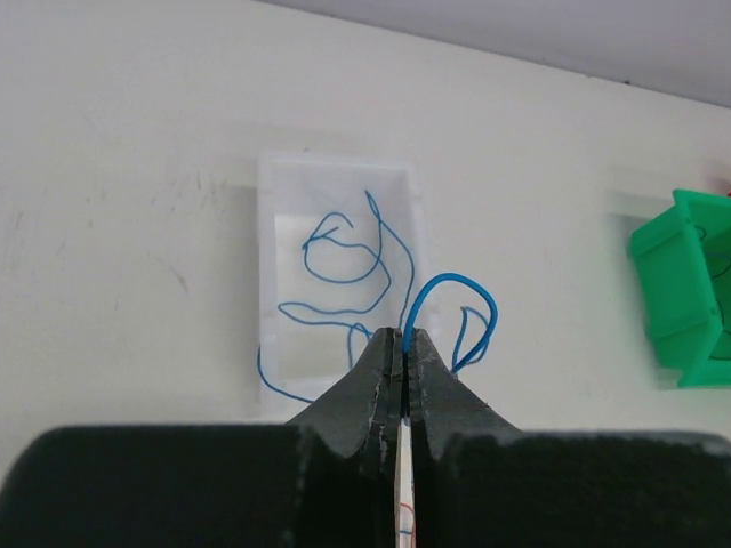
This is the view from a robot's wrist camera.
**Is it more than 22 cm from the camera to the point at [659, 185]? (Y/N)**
Y.

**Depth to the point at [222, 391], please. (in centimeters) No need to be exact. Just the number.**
36

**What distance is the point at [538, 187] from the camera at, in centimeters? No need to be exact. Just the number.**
50

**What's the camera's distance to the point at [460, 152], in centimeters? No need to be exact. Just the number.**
50

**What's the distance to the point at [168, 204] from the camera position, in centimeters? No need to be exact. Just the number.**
41

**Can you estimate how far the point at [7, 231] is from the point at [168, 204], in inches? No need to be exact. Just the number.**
4

